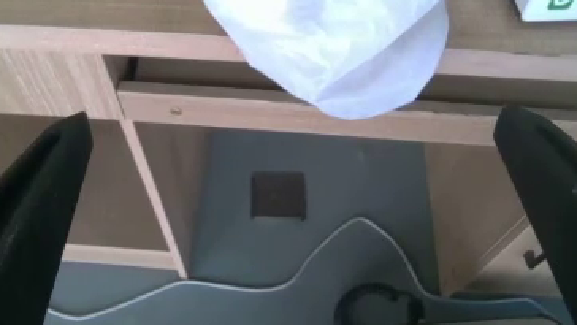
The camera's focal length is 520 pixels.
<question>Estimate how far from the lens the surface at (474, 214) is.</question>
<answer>876 millimeters</answer>
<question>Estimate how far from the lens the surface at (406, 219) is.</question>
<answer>1119 millimeters</answer>
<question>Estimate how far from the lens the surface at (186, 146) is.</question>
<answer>882 millimeters</answer>
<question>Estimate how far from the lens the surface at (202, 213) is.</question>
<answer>1093 millimeters</answer>
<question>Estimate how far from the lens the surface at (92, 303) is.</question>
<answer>989 millimeters</answer>
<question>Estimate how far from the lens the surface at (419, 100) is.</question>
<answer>518 millimeters</answer>
